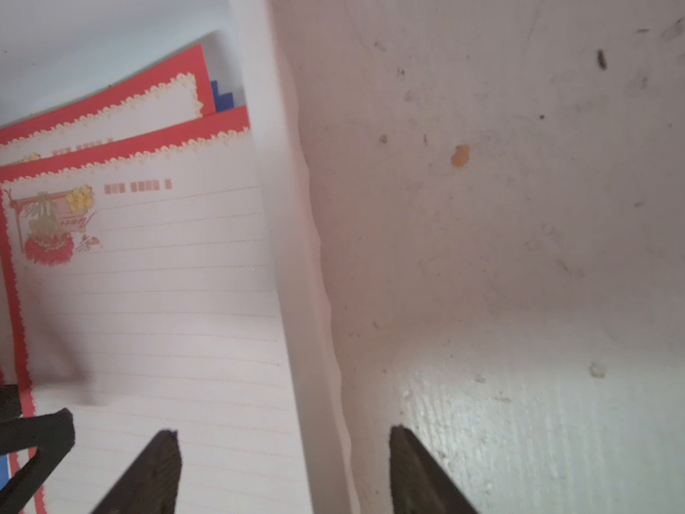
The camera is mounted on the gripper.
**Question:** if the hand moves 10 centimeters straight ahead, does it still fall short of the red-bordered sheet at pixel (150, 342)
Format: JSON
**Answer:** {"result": false}

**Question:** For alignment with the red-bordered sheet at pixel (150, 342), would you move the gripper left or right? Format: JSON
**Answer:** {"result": "left"}

